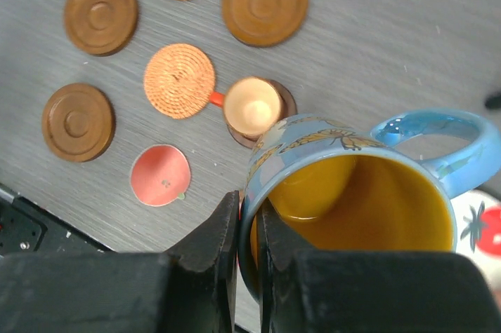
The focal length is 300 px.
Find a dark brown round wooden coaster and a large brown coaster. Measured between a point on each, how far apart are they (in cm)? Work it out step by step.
Dark brown round wooden coaster: pixel (79, 117), depth ≈ 41.9 cm
Large brown coaster: pixel (263, 19), depth ≈ 37.8 cm
Offset in the image plane ≈ 27.9 cm
Depth offset = 41.9 − 37.8 = 4.1 cm
Total distance = √(offset in the image plane² + depth offset²) = √(27.9² + 4.1²) = 28.2 cm
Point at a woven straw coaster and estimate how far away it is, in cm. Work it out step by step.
Pixel: (180, 70)
Edges: (163, 113), (194, 47)
Size in pixels = √((194 − 163)² + (113 − 47)²) = 73 px
True size ≈ 9.6 cm
Depth = focal length × true size / size in pixels = 300 × 9.6 / 73 = 39.5 cm
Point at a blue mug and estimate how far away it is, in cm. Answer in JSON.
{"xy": [360, 196], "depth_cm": 17.6}
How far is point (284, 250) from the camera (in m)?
0.078
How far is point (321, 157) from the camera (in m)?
0.111
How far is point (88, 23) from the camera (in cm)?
41.7
